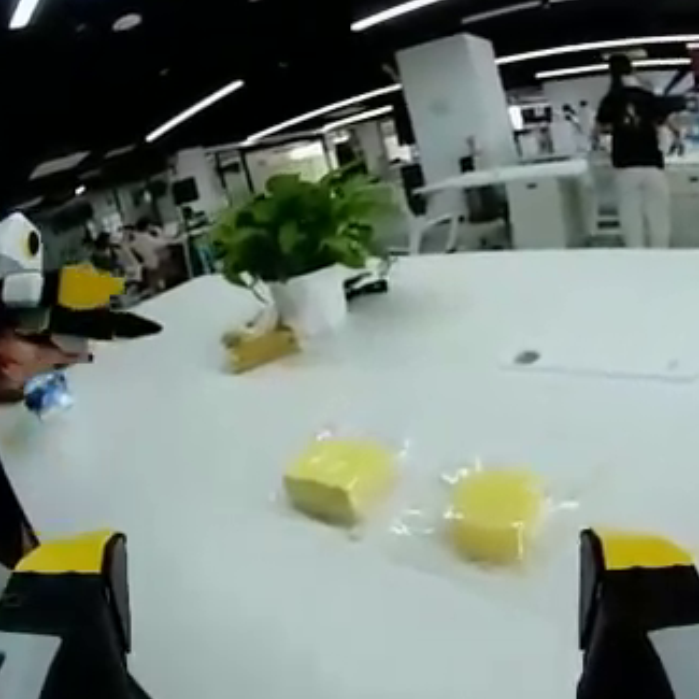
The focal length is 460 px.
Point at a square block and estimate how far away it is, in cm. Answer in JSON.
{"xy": [340, 474], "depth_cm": 42.2}
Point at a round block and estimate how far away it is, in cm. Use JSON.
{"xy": [495, 510], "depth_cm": 33.0}
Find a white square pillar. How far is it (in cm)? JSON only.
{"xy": [448, 110], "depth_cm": 509.2}
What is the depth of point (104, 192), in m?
5.425
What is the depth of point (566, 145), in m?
4.806
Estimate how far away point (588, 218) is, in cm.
295.1
